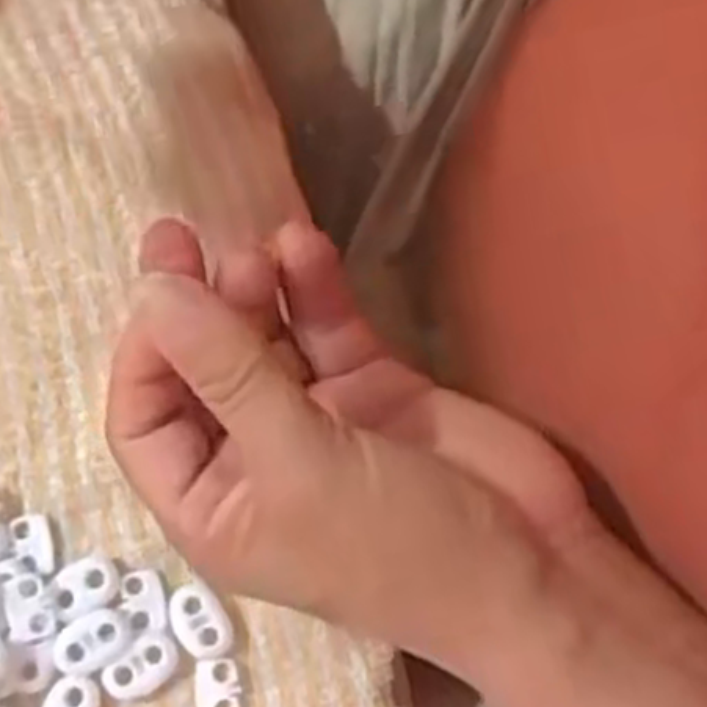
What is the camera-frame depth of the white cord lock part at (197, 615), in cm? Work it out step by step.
Opposite edges: (200, 581), (200, 661)
True span across the view ≈ 2.3 cm
Span in pixels = 661 − 581 = 80 px
Focal length ≈ 1190 px
Distance from the camera = focal length × true span / span in pixels = 1190 × 2.3 / 80 = 34.2 cm
